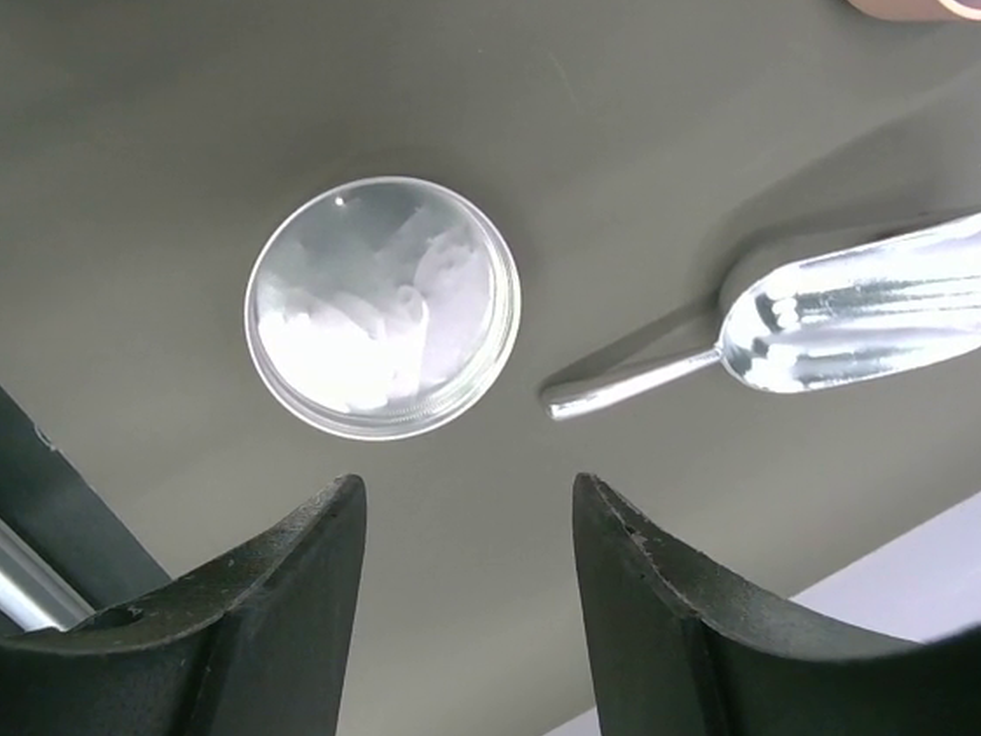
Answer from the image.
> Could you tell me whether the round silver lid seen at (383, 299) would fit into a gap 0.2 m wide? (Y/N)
Y
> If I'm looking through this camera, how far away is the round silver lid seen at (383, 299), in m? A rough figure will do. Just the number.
0.22
